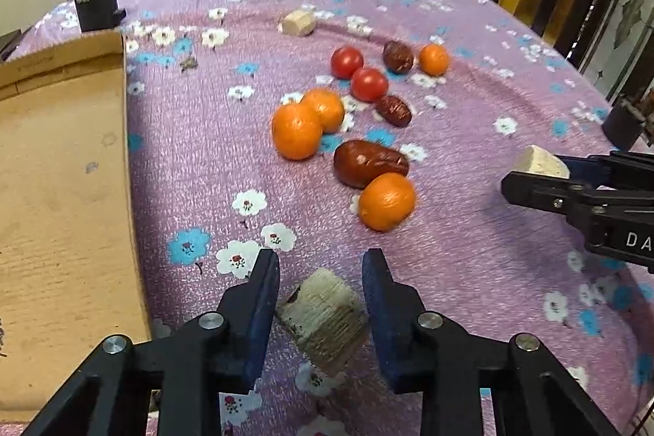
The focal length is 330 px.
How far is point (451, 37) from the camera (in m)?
0.411
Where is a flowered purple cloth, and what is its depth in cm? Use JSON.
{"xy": [469, 266], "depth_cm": 17.8}
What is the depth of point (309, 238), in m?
0.179
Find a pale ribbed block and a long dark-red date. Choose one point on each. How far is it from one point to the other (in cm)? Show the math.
Pale ribbed block: pixel (324, 320), depth ≈ 9.5 cm
Long dark-red date: pixel (370, 163), depth ≈ 19.1 cm
Difference in the image plane ≈ 5.9 cm
Depth difference = 19.1 - 9.5 = 9.6 cm
Straight-line distance = √(difference in the image plane² + depth difference²) = √(5.9² + 9.6²) = 11.3 cm
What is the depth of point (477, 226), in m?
0.199
